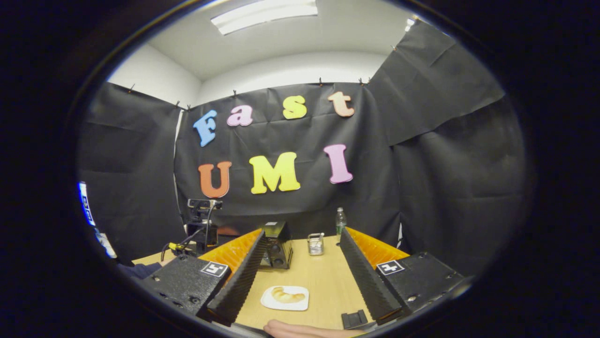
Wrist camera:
In the real scene, pixel x=379, y=163 and the table at x=323, y=282 are separated by 36.2 in, point to point.
In the real scene, pixel x=348, y=92 and pixel x=299, y=96 are separated by 17.5 in, point to point.
In the real scene, pixel x=388, y=208 and pixel x=310, y=193 are separated by 22.8 in, point to point.
